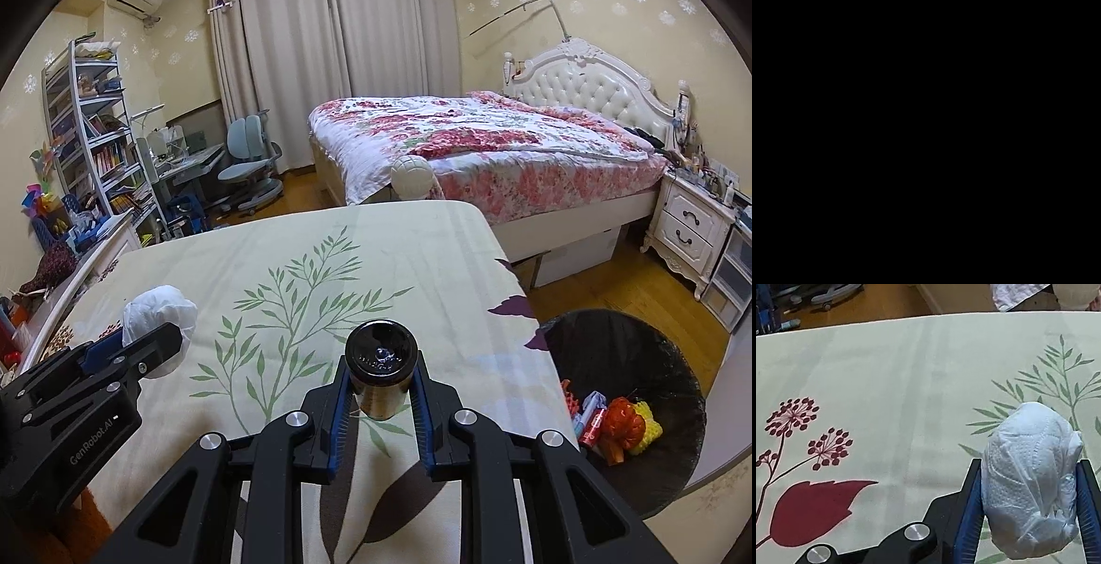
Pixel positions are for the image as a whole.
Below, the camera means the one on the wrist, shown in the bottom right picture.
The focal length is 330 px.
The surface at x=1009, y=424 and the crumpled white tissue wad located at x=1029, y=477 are 2.0cm apart.
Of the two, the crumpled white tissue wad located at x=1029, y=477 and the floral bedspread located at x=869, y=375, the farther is the floral bedspread.
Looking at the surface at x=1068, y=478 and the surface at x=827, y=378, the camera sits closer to the surface at x=1068, y=478.
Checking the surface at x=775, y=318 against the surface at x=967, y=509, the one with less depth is the surface at x=967, y=509.
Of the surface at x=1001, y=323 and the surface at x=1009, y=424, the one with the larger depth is the surface at x=1001, y=323.
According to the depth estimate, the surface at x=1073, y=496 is 9.6cm from the camera.
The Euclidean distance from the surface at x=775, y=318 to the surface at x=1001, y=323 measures 181.2cm.
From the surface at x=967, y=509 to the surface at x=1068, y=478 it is 3.4cm.
